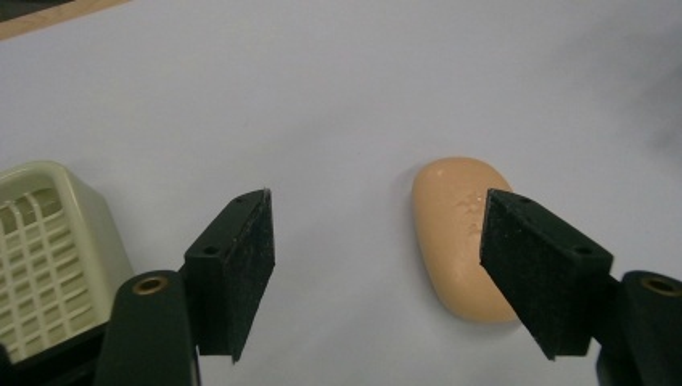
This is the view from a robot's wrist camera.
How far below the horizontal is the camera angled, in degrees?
58 degrees
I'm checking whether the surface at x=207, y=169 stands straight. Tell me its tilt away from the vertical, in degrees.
90 degrees
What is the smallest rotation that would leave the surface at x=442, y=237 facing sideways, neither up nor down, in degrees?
69 degrees
